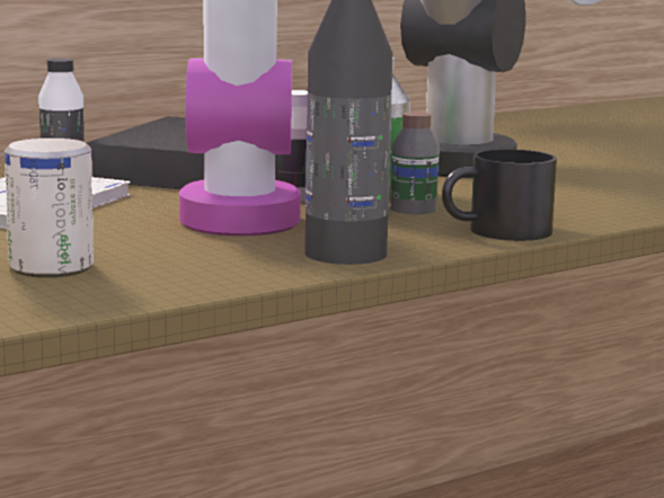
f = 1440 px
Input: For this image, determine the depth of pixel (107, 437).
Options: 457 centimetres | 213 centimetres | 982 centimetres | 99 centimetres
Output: 213 centimetres
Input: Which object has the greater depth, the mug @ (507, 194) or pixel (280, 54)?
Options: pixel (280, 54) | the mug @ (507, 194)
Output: pixel (280, 54)
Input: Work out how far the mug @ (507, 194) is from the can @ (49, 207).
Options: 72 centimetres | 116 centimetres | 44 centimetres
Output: 44 centimetres
